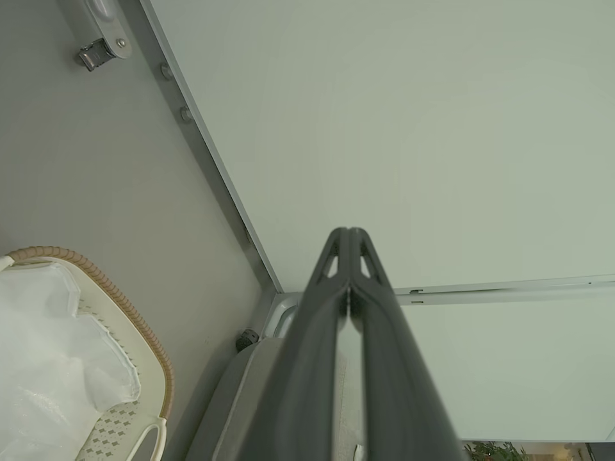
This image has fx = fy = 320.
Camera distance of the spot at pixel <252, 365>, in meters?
0.710
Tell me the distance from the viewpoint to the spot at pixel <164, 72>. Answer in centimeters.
69.8
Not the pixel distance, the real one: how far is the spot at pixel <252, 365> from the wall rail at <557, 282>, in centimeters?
79.6
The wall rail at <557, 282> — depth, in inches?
29.8
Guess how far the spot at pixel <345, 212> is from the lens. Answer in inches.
29.7
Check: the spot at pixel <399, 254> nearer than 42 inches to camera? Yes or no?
yes
